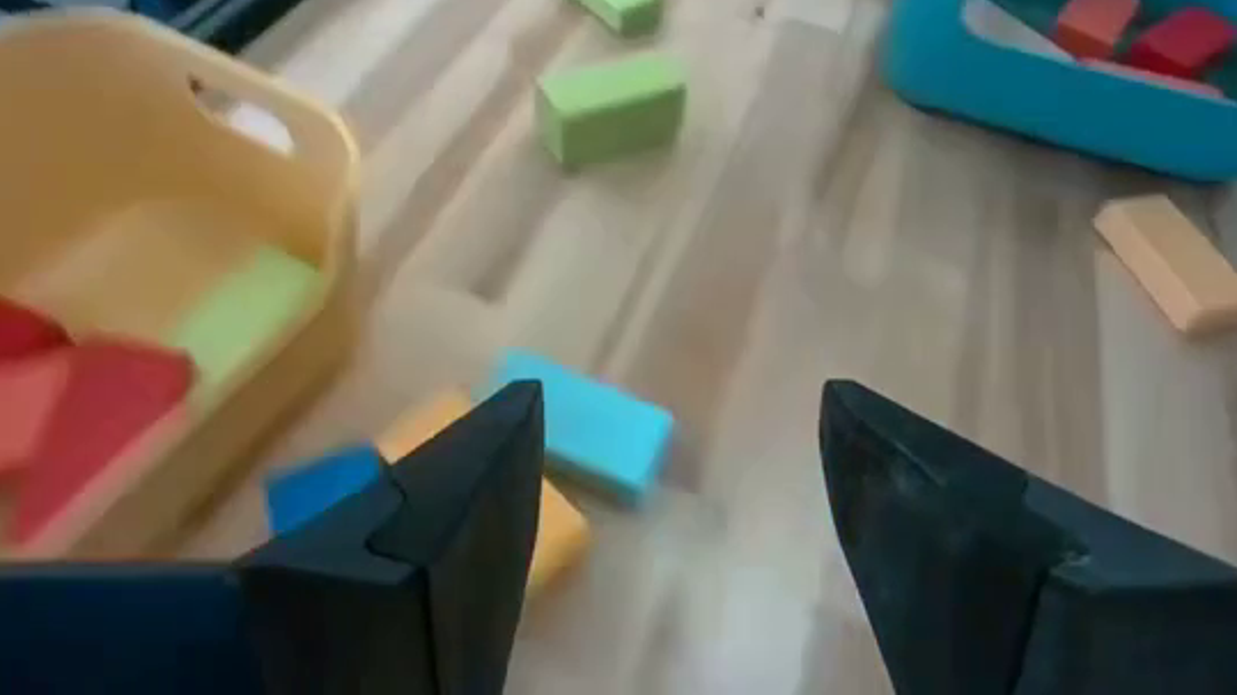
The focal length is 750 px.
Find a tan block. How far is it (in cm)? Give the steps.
Position in the image: (1176, 260)
Edge pixels: (1114, 200), (1232, 328)
Apparent span = sqrt((1232 - 1114)**2 + (328 - 200)**2) = 174 px
True span ~ 6.8 cm
Distance from the camera = focal length * true span / apparent span = 750 * 6.8 / 174 = 29.3 cm
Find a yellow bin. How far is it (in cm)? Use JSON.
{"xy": [102, 214], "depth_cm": 27.6}
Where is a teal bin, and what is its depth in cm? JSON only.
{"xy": [1123, 19], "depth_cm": 38.2}
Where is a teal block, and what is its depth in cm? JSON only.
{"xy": [584, 427], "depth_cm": 23.6}
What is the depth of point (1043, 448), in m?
0.259
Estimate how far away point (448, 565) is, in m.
0.062
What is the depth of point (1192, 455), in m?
0.261
